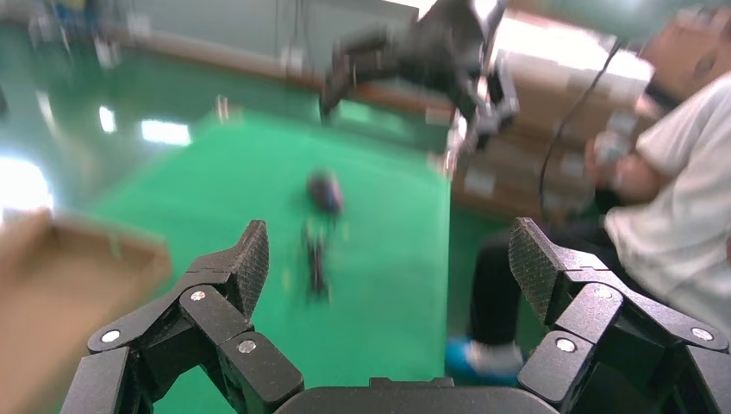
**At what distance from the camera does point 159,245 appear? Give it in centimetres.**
Roughly 41.4 centimeters.

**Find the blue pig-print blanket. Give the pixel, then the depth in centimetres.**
Blue pig-print blanket not found.

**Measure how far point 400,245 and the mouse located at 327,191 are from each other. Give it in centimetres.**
Roughly 12.7 centimeters.

